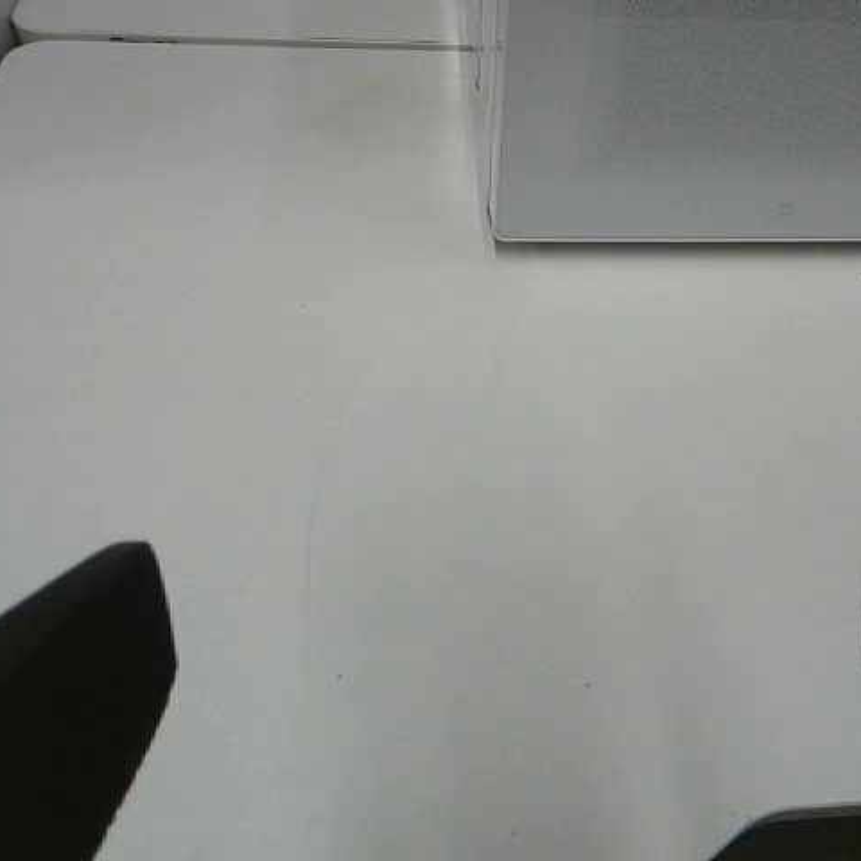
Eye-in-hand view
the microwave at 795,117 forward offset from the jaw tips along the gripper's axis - 16.1 in
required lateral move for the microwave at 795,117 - right
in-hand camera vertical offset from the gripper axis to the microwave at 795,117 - 1.5 in up
